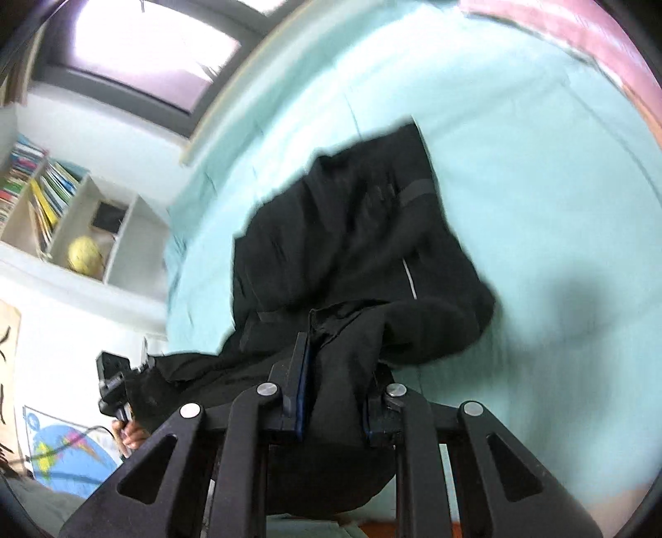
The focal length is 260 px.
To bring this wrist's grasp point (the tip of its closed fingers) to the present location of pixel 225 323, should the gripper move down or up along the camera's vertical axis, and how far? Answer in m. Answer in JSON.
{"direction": "down", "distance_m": 0.069}

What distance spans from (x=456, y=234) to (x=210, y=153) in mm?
1043

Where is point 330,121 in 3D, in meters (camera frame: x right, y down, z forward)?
(-0.002, -0.328, 0.465)

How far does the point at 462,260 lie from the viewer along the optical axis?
0.713 feet

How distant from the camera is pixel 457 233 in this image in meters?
0.235

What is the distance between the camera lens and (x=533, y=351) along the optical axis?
0.155 metres

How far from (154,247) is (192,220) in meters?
0.472

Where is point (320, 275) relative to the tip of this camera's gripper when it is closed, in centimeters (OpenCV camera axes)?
(-1.4, -3.8, 17.4)

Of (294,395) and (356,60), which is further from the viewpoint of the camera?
(356,60)

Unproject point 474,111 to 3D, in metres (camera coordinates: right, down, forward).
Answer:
(0.185, -0.214, 0.238)

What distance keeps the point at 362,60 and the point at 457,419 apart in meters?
0.683

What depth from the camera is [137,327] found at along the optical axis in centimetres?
91.4

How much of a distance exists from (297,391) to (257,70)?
3.254 feet

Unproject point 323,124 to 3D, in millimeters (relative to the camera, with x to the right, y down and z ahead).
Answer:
(-18, -329, 480)

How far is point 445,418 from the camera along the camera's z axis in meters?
0.062

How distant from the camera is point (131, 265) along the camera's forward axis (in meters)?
1.080

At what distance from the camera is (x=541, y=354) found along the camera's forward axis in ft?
0.486

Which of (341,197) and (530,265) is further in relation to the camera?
(341,197)

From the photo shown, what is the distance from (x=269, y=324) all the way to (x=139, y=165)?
3.912 ft

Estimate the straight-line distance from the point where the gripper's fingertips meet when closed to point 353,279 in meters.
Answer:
0.146

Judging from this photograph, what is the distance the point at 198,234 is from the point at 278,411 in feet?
3.226

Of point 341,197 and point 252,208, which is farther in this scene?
point 252,208

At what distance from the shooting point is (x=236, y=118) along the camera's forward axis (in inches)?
31.19

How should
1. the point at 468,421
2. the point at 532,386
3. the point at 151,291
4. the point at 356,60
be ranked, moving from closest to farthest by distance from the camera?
1. the point at 468,421
2. the point at 532,386
3. the point at 356,60
4. the point at 151,291

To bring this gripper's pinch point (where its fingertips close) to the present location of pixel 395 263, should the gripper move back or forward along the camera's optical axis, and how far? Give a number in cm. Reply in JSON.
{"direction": "forward", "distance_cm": 12.4}

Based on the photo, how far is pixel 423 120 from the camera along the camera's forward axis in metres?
0.297

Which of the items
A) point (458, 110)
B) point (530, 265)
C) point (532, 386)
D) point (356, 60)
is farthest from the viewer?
point (356, 60)
